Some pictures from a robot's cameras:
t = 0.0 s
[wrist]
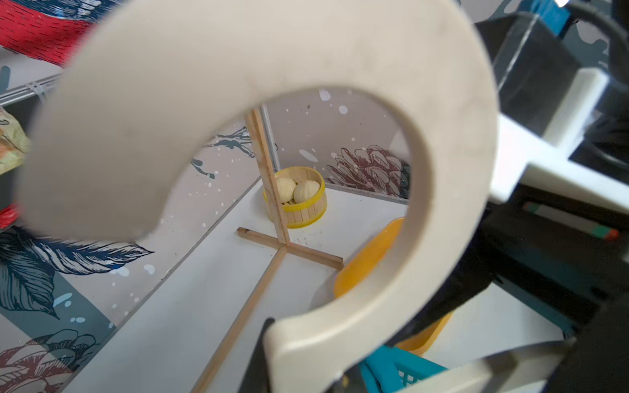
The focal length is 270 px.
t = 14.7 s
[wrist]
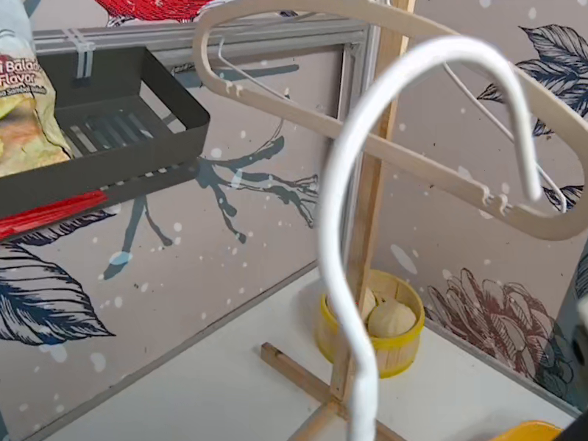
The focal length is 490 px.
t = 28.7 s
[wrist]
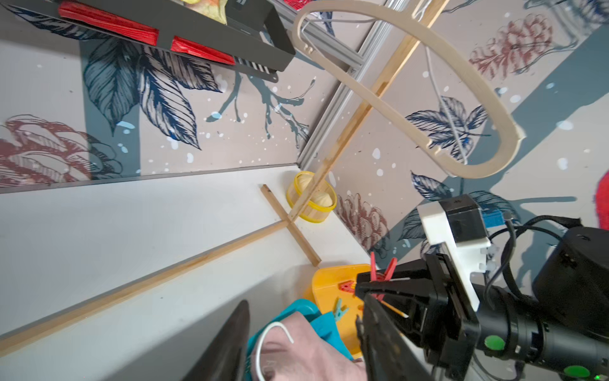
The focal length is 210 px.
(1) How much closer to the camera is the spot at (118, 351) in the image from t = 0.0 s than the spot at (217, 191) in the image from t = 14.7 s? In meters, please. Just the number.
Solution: 0.279
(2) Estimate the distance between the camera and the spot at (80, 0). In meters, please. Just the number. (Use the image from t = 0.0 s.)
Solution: 0.404
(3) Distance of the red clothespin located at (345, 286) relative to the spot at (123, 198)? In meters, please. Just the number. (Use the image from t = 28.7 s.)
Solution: 0.548
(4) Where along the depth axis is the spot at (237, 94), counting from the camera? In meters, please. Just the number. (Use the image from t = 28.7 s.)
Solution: 0.572
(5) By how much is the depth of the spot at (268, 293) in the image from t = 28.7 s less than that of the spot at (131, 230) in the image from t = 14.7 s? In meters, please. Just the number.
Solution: 0.229
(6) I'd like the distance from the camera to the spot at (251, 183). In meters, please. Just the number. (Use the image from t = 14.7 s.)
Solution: 0.825
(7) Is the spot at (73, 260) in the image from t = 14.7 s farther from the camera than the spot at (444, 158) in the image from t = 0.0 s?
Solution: yep
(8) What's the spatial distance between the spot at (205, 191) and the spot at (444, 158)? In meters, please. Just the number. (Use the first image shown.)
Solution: 0.753
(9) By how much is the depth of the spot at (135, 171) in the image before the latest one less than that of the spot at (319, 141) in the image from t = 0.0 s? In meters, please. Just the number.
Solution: 0.360
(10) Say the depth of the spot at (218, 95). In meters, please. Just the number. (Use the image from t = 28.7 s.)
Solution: 0.538
